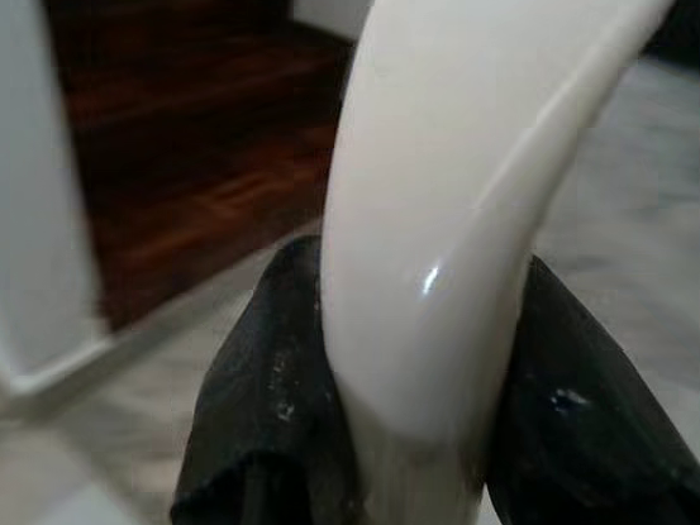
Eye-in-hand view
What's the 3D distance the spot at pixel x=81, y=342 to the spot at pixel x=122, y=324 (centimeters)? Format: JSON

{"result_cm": 6.9}

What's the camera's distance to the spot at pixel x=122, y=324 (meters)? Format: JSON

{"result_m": 0.874}

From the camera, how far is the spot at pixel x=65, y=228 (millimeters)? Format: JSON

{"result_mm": 743}

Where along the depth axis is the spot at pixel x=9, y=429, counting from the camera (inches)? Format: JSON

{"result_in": 32.4}

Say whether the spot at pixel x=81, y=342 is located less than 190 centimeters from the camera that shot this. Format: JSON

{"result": true}

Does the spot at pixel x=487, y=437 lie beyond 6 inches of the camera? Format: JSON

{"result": false}

